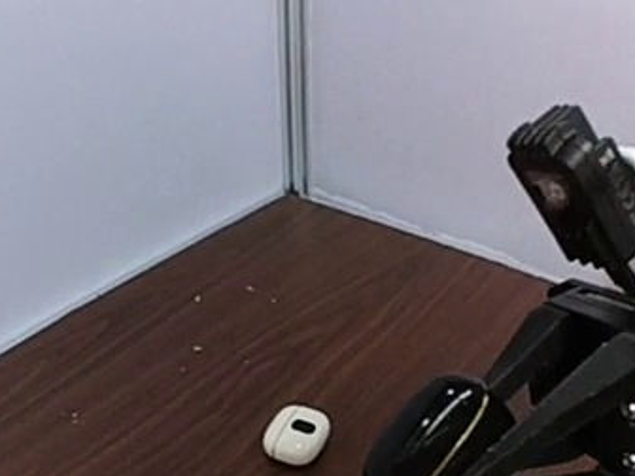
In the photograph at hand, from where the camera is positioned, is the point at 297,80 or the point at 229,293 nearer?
the point at 229,293

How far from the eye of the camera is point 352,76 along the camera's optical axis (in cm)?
84.9

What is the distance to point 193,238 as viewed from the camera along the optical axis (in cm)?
80.2

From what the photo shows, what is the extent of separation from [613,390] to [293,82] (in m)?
0.769

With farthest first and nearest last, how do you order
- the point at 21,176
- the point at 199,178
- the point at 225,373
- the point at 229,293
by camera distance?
the point at 199,178 > the point at 229,293 > the point at 21,176 > the point at 225,373

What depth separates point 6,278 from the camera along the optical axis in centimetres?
61.0

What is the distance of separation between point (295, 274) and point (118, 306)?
0.663ft

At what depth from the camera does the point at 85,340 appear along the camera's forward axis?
0.614 m

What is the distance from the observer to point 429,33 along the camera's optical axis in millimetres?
751

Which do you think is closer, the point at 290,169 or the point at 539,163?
the point at 539,163

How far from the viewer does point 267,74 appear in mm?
863

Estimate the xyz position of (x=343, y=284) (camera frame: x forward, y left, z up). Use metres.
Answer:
(0.702, -0.028, -0.051)

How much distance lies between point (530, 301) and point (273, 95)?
0.453 metres

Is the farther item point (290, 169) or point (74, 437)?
point (290, 169)

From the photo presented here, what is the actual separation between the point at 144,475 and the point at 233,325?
0.205 meters

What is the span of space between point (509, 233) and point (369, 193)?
0.215 meters

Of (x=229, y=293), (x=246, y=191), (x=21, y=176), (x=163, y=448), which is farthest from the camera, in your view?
(x=246, y=191)

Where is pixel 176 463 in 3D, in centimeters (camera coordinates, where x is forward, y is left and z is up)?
(47.0, 11.2, -17.6)

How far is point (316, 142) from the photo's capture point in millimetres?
934

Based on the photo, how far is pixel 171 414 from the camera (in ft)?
1.703

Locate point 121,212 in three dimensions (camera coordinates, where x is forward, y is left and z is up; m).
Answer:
(0.720, 0.228, 0.032)

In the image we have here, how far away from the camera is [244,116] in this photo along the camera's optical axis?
2.777ft

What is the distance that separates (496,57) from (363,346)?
373mm
